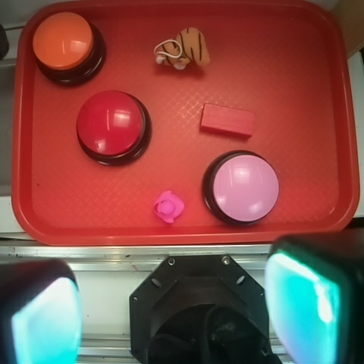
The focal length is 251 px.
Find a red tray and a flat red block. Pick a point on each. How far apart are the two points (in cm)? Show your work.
Red tray: at (294, 46), depth ≈ 30.2 cm
Flat red block: at (227, 119), depth ≈ 28.4 cm
Difference across the image ≈ 13.5 cm
Depth difference = 30.2 - 28.4 = 1.8 cm
Distance = √(difference across the image² + depth difference²) = √(13.5² + 1.8²) = 13.6 cm
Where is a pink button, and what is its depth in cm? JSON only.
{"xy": [242, 187], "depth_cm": 26.0}
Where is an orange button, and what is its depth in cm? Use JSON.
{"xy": [63, 46], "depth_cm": 26.5}
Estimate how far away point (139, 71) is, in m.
0.30
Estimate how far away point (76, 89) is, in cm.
29.5
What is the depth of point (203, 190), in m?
0.28
